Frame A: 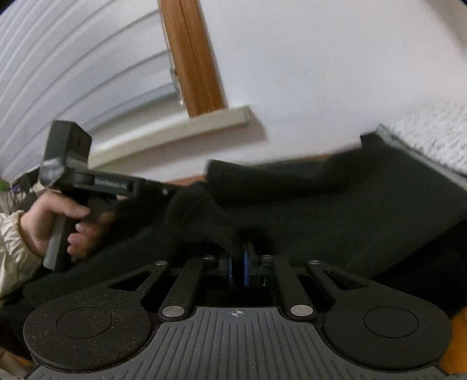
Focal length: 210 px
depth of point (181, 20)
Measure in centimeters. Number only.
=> 31.3
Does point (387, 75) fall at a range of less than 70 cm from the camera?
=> yes
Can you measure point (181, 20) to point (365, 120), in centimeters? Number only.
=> 41.6
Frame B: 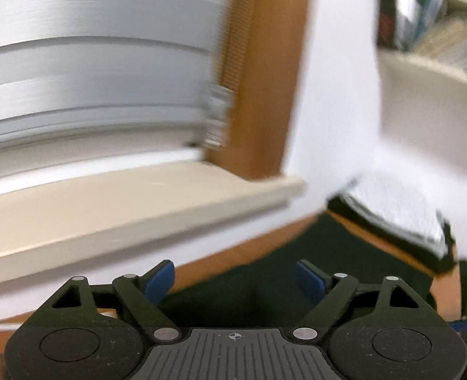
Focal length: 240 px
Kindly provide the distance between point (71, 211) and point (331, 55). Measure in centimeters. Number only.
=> 47.5
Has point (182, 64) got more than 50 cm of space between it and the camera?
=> no
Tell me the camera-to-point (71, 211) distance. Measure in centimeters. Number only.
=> 18.3
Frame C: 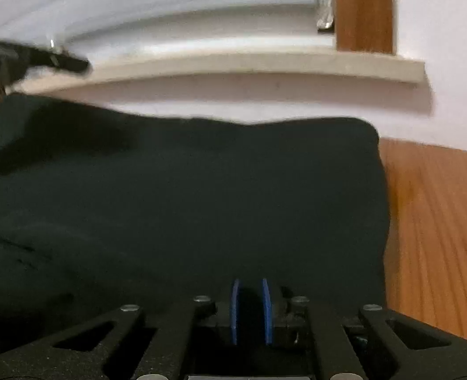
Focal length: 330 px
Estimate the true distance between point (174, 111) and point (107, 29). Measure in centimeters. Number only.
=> 24.9
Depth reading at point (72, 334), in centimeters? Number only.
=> 7.1
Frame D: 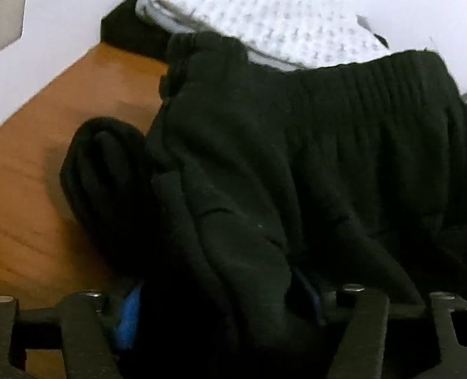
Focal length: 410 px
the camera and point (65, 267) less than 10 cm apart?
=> no
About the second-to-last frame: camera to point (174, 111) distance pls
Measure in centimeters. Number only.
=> 53.1
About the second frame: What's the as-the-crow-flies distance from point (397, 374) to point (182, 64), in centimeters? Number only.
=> 32.8
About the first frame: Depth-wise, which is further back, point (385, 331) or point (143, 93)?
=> point (143, 93)
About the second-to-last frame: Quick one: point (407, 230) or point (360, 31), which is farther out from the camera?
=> point (360, 31)
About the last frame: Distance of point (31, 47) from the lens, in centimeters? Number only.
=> 23.2
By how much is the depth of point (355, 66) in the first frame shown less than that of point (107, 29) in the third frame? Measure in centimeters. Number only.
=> 25.2
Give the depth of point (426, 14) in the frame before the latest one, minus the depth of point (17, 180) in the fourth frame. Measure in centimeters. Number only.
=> 12.2
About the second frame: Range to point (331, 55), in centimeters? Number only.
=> 37.5
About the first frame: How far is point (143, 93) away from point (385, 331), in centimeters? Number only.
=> 54.0
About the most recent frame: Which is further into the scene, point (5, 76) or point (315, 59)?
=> point (315, 59)
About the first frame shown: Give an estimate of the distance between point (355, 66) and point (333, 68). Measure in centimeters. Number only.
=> 4.8
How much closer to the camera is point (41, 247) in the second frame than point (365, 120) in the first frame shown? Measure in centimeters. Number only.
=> 22.5
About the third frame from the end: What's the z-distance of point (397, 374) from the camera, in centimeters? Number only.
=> 3.3
